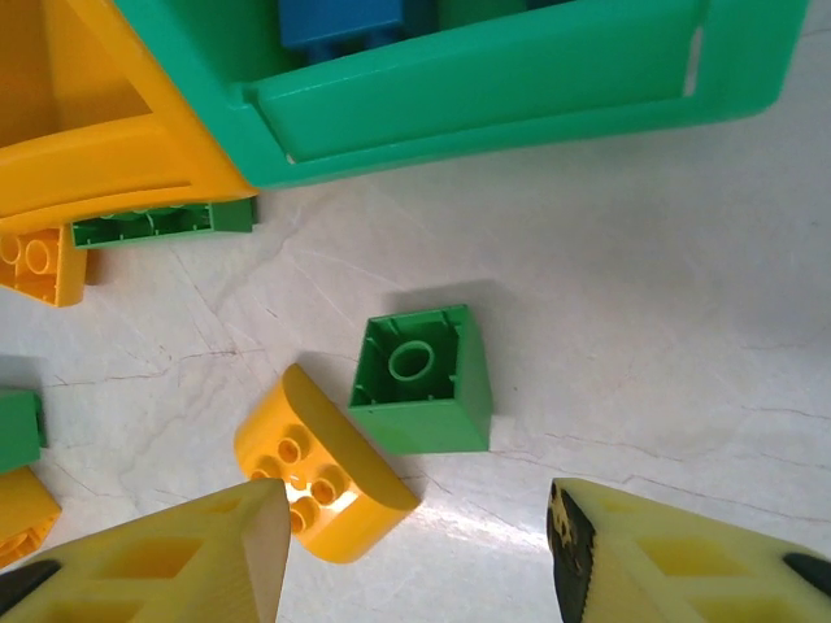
### Seen from the camera, in which direction would pushing the small green brick at 422,379 sideways first bring it nearer to the flat green brick at 162,225: right or left?
left

### Measured horizontally, which is nearer the right border of the photo: the flat green brick at 162,225 or the small green brick at 422,379?
the small green brick

### Viewing this photo on a small screen that starts at the top and scrolls down, which of the small green brick at 422,379 or the flat green brick at 162,225 comes into view last?
the small green brick

### Going from the bottom of the image toward the top, which do you get to later: the flat green brick at 162,225 or the small green brick at 422,379?
the flat green brick

